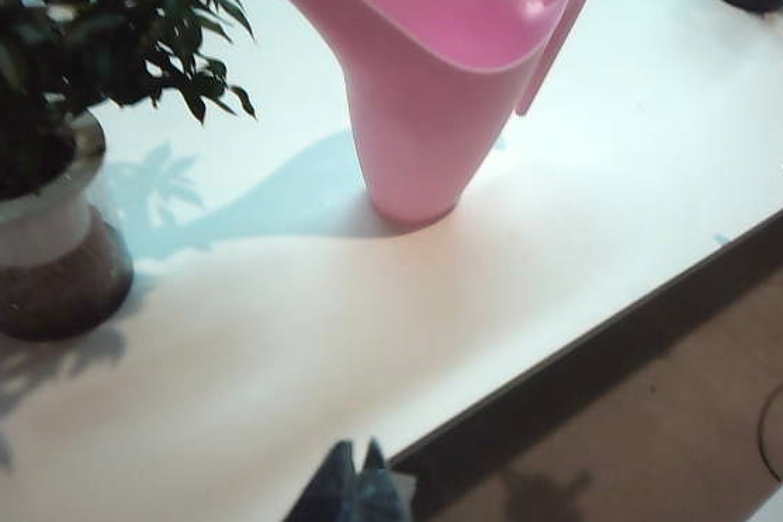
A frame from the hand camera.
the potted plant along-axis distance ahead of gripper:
0.185 m.
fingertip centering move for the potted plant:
0.122 m left, 0.026 m up.
